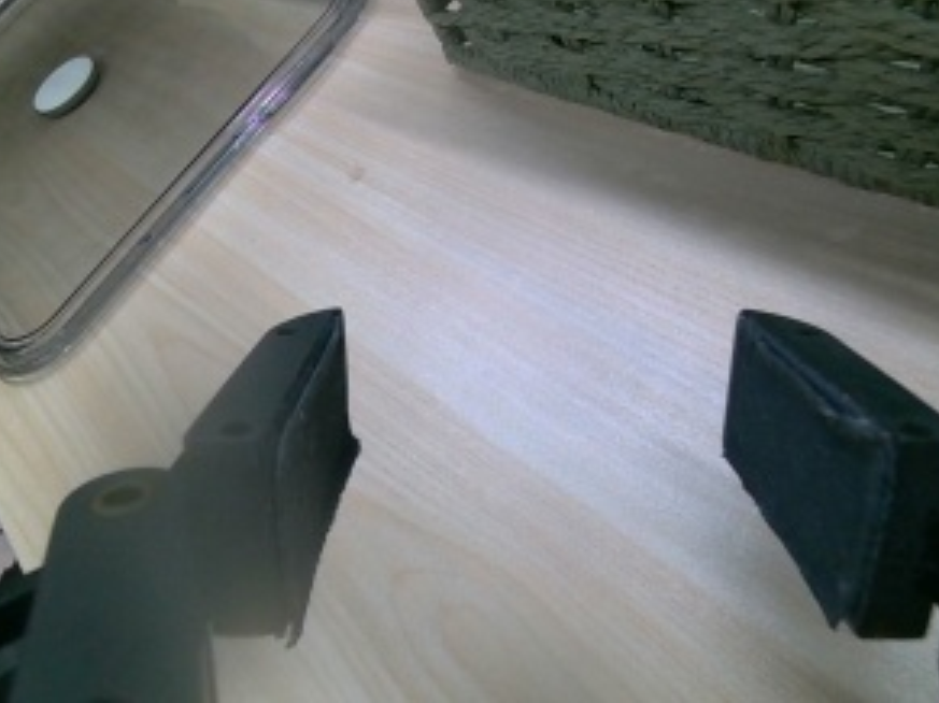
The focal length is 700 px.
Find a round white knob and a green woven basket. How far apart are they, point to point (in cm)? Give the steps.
Round white knob: pixel (66, 85), depth: about 33.5 cm
Green woven basket: pixel (827, 59), depth: about 13.0 cm
Offset in the image plane: about 27.0 cm
Depth offset = 33.5 - 13.0 = 20.5 cm
Straight-line distance = sqrt(offset in the image plane^2 + depth offset^2) = sqrt(27.0^2 + 20.5^2) = 33.9 cm
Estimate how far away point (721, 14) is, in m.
0.14
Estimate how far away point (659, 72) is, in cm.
16.4
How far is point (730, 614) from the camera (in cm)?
12.3
